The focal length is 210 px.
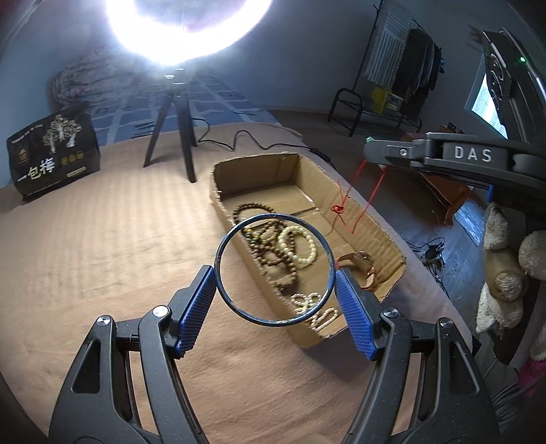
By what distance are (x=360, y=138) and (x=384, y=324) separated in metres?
1.933

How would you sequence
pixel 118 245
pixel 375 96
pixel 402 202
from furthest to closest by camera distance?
pixel 375 96, pixel 402 202, pixel 118 245

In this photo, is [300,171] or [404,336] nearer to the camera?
[404,336]

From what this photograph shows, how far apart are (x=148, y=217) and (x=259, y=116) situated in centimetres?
54.9

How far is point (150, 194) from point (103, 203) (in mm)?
92

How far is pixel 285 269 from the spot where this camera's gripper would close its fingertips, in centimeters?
13.3

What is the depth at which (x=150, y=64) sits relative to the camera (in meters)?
0.672

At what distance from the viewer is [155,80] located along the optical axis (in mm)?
753

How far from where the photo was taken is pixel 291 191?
369 millimetres

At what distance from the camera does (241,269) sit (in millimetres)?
251

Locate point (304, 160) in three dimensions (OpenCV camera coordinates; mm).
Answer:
(54, -95, 352)

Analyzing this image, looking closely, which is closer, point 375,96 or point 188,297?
point 188,297

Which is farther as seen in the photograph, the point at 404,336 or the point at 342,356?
the point at 342,356

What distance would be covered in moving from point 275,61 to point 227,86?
738 millimetres

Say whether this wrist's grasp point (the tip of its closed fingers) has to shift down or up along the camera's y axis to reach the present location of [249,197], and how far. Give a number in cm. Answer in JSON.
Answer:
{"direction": "up", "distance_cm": 6.4}

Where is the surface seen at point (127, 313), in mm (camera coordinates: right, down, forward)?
(-163, 110, 174)

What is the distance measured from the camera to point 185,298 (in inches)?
3.22

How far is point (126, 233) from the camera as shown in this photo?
9.71 inches

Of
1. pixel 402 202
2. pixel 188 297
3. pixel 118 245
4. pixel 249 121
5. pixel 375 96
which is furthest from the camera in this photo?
pixel 375 96

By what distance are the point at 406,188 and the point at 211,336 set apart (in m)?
1.466

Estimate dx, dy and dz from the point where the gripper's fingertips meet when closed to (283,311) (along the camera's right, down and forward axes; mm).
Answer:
(10, 56, 53)

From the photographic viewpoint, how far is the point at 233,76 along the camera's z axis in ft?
4.488

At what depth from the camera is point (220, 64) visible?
124.0 centimetres

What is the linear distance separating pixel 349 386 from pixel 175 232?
0.970 ft

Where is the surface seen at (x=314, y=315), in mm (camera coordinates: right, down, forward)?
(46, 112, 213)

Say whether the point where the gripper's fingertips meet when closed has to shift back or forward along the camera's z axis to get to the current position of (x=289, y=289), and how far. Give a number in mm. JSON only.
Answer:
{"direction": "forward", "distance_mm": 106}

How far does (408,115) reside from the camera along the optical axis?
73.76 inches
